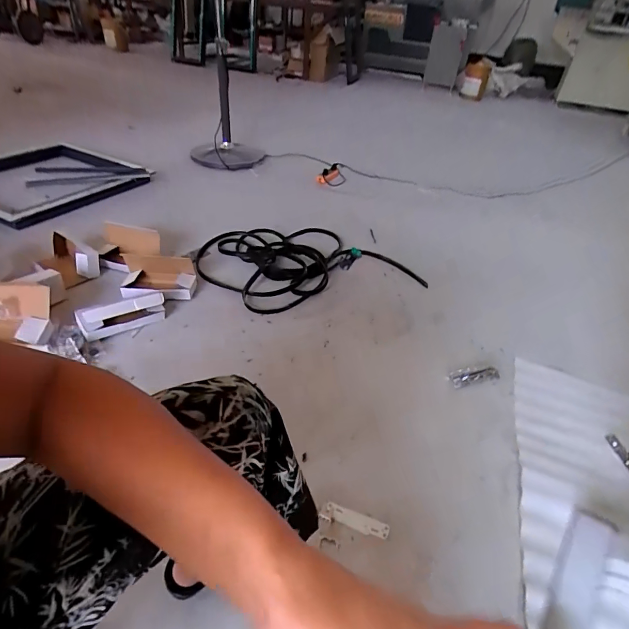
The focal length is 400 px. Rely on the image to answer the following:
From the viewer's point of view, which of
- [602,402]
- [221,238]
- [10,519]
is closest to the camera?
[10,519]

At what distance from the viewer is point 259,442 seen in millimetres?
388

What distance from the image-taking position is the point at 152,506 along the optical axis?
0.23 meters

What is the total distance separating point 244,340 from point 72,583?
0.89 m

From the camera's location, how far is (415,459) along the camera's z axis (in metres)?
0.97

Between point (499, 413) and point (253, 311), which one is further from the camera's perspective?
point (253, 311)

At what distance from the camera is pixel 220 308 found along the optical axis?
1297mm

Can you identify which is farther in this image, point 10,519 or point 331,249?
point 331,249

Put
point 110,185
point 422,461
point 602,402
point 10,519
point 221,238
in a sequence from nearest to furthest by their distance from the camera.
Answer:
point 10,519
point 422,461
point 602,402
point 221,238
point 110,185

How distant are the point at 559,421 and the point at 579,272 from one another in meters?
0.68

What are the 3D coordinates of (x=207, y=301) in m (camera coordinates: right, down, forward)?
(-0.355, -0.042, 1.323)

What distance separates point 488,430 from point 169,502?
96.0cm

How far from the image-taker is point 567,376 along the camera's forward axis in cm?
124.7

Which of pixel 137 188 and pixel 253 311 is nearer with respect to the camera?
pixel 253 311

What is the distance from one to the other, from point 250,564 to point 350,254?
1.53 metres

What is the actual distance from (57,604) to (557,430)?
1118mm

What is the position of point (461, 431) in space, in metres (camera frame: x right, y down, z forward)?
(0.374, 0.298, 1.013)

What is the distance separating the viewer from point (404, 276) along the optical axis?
1.58 m

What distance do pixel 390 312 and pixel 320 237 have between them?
52.1cm

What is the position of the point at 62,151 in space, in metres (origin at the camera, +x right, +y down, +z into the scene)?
(-1.411, -0.913, 2.237)

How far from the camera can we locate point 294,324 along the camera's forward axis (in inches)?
50.77

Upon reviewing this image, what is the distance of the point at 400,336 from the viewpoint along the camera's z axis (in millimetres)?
1358

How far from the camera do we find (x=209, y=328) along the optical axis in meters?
1.22
